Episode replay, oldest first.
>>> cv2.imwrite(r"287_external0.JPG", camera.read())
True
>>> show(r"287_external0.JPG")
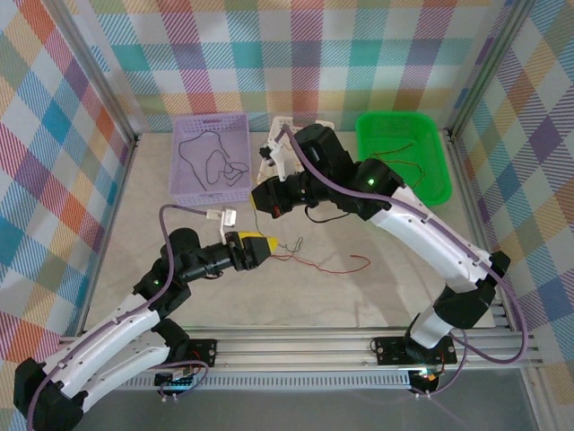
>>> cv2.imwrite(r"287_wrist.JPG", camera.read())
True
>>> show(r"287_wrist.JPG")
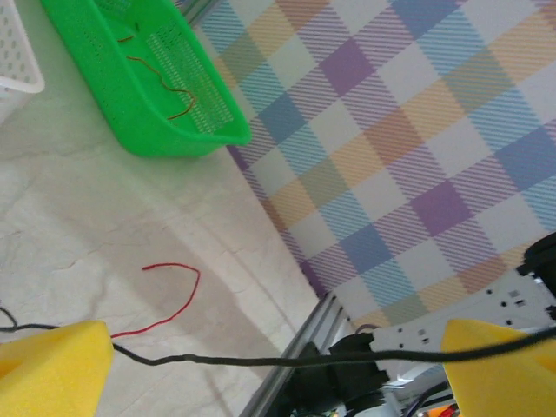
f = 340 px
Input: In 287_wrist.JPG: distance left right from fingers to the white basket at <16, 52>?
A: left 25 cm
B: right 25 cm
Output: A
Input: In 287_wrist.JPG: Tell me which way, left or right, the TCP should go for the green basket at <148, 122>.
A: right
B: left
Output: B
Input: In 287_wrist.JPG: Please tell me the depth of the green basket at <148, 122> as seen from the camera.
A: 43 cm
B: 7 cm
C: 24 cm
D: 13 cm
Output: A
